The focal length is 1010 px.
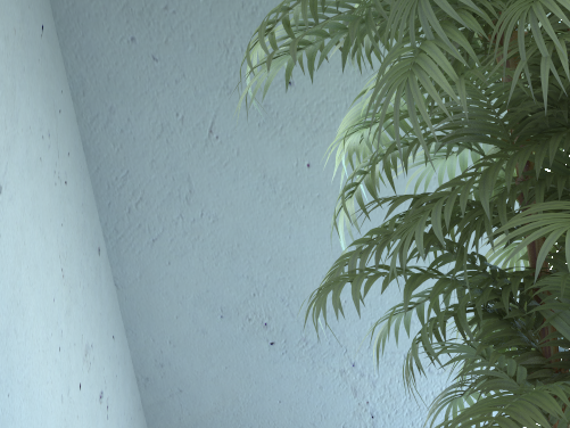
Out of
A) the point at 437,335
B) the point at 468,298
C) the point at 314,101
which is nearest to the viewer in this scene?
the point at 468,298

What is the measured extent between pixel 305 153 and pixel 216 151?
218mm

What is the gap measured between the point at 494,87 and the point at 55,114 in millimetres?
1256

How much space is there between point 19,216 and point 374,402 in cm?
128

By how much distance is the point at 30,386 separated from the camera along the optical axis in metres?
2.08

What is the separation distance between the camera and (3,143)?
6.55 feet

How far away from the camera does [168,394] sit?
2.95 metres

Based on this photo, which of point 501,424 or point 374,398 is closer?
point 501,424

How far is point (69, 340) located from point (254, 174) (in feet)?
1.96

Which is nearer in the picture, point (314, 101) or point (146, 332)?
point (314, 101)

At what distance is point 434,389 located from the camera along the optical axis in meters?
2.87

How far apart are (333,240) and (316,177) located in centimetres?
19

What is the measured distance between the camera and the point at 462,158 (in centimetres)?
183

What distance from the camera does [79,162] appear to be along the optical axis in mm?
2467

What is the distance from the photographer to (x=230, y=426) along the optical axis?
3.00m

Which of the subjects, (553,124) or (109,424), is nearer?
(553,124)

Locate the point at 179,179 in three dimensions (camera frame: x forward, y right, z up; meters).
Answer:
(2.53, -0.26, 0.09)

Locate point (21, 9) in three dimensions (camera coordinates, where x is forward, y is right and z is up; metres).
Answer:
(2.12, -0.54, 0.42)

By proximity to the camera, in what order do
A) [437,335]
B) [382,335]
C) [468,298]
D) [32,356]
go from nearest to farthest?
[468,298] → [437,335] → [382,335] → [32,356]

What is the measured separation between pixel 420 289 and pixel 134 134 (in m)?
0.85

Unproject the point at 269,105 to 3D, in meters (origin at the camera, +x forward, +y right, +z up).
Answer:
(2.40, -0.04, 0.26)

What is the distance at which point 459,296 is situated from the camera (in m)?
1.58

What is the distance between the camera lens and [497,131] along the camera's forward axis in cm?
146
